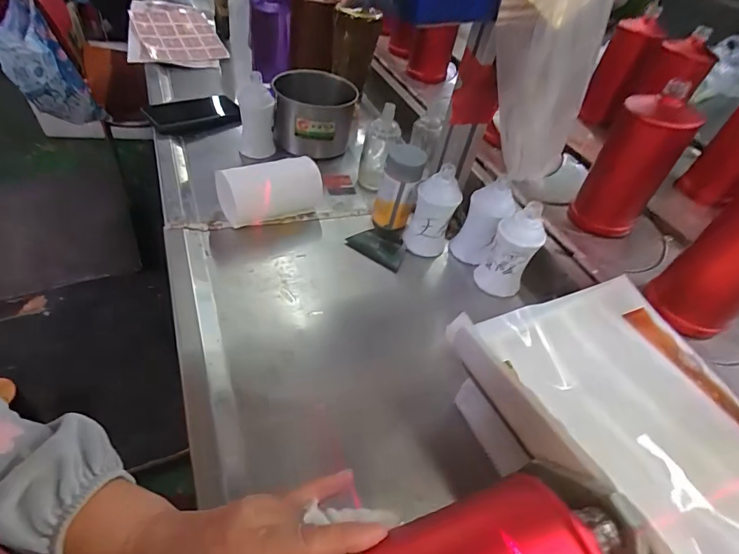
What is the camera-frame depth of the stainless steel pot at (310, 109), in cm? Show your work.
Opposite edges: (315, 69), (315, 160)
Actual size across the view ≈ 15.4 cm
Size in pixels = 160 - 69 = 91 px
Focal length ≈ 420 px
Distance from the camera = focal length · actual size / size in pixels = 420 · 15.4 / 91 = 71.1 cm
